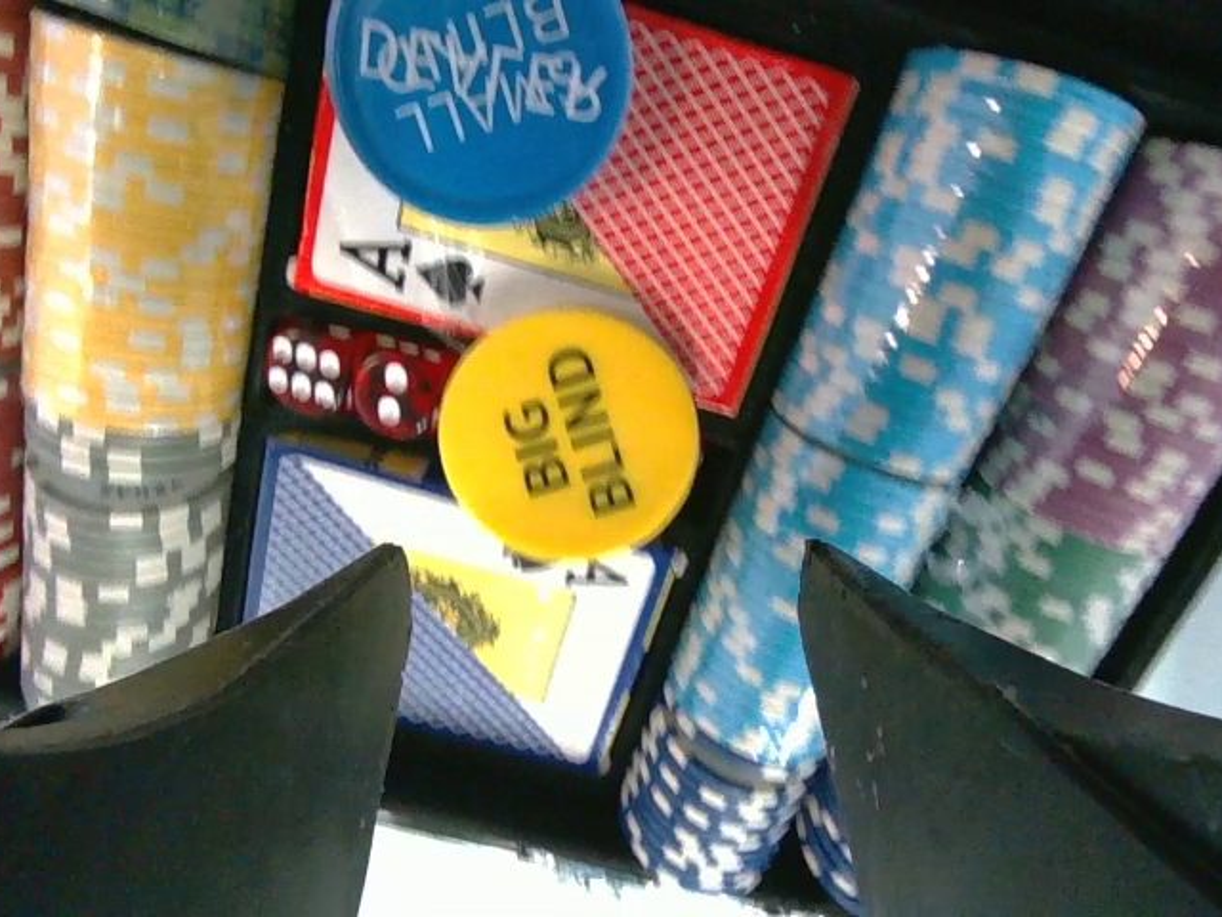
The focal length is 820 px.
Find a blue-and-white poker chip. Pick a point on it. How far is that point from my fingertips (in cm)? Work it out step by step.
Where the fingertips would meet: pixel (603, 556), depth ≈ 14.9 cm
Blue-and-white poker chip: pixel (478, 85), depth ≈ 13.5 cm
Ahead = object depth - fingertip depth = 13.5 - 14.9 = -1.4 cm
Right of the fingertips ≈ -2.1 cm
Down from the fingertips ≈ -7.9 cm
Straight-line distance = √(ahead² + right² + down²) = √((-1.4)² + (-2.1)² + (-7.9)²) = 8.3 cm
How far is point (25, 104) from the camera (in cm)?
14.5
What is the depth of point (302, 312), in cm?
16.4
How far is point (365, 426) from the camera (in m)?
0.177
